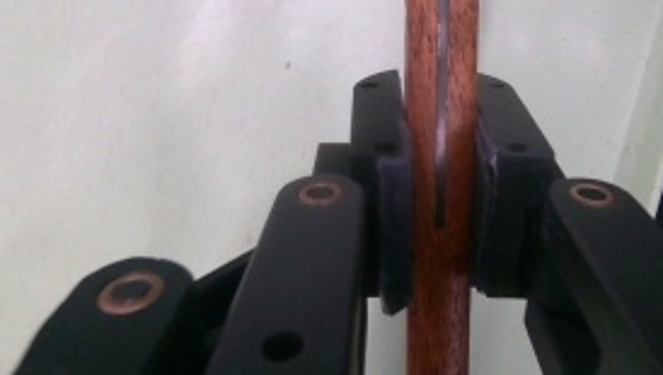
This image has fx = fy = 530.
How far would I have to move to get from the spot at 97,233 to the spot at 68,6 in a straight line? (in cm) -> approx. 6.8 centimeters
More than 8 centimeters between the camera and the spot at 601,47? Write 1 for yes and 0 for no. -> 1
From the spot at 264,143, how far is the spot at 136,134? (in cm) -> approx. 3.7 centimeters
Give me the depth of the spot at 315,90. (in cm) -> approx. 16.0 centimeters
